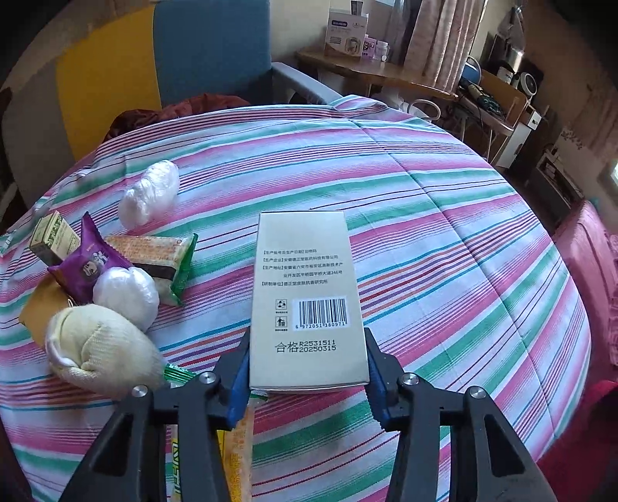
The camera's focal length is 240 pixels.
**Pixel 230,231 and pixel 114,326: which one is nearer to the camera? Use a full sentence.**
Of pixel 230,231 and pixel 114,326, the shallower in depth is pixel 114,326.

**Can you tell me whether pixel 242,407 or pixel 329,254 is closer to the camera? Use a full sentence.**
Weighing pixel 242,407 against pixel 329,254 for camera distance, the nearer is pixel 242,407.

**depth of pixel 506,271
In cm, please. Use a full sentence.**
In camera coordinates, pixel 506,271 has a depth of 19.3 cm.

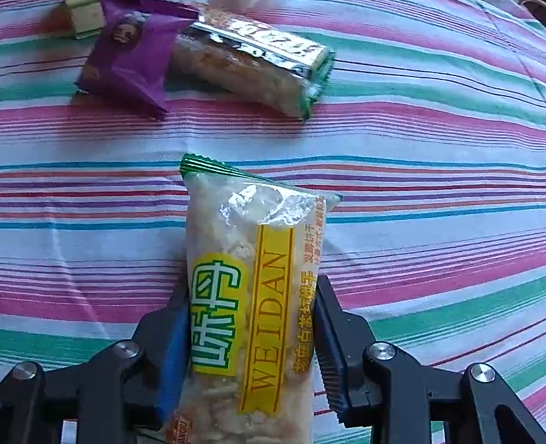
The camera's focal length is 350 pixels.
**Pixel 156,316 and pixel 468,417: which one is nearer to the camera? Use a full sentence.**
Of pixel 156,316 and pixel 468,417, the shallower in depth is pixel 468,417.

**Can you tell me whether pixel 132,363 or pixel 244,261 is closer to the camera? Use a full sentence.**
Weighing pixel 132,363 against pixel 244,261 for camera distance, the nearer is pixel 132,363.

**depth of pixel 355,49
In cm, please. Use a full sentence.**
In camera coordinates, pixel 355,49 has a depth of 20.8 cm.

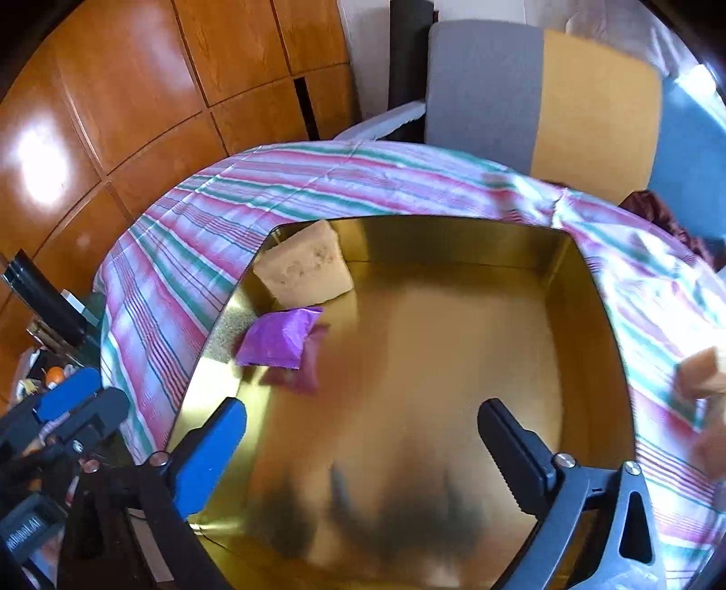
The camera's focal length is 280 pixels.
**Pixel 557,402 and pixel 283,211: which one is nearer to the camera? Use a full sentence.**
Of pixel 557,402 and pixel 283,211, the shallower in depth is pixel 557,402.

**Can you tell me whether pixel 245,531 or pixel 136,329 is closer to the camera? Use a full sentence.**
Weighing pixel 245,531 against pixel 136,329 for camera distance, the nearer is pixel 245,531.

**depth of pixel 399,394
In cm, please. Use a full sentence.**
In camera coordinates, pixel 399,394 has a depth of 18.7 cm.

